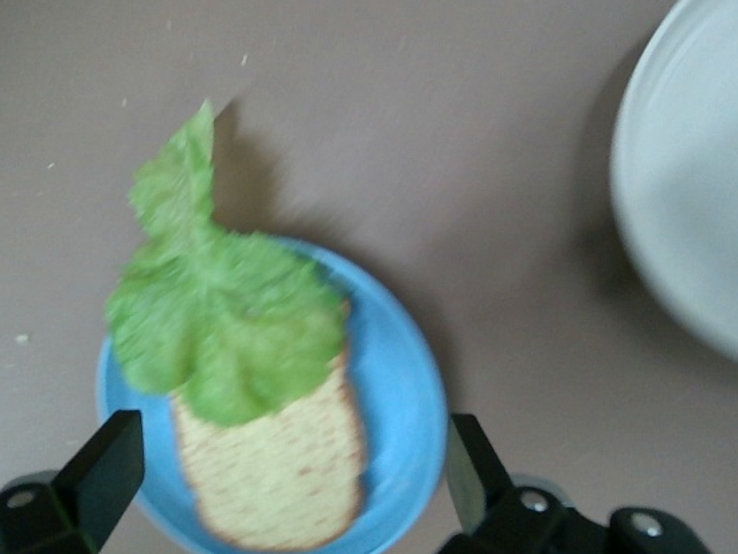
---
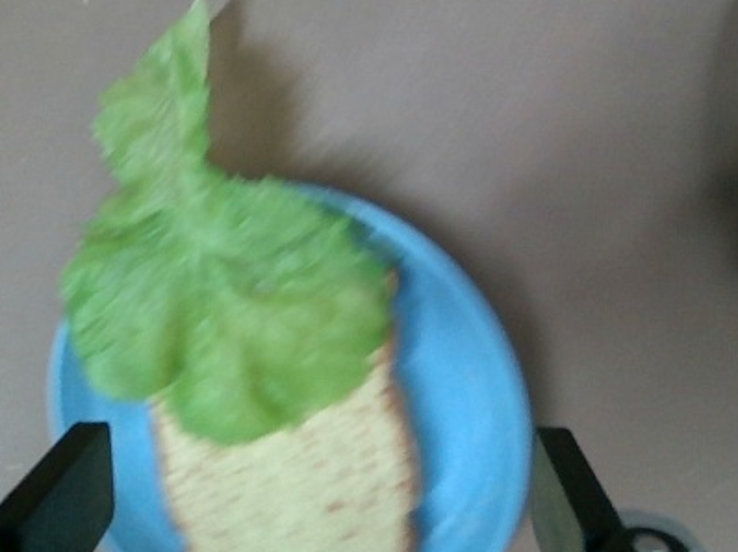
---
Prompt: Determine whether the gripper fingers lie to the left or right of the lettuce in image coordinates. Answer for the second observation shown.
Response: right

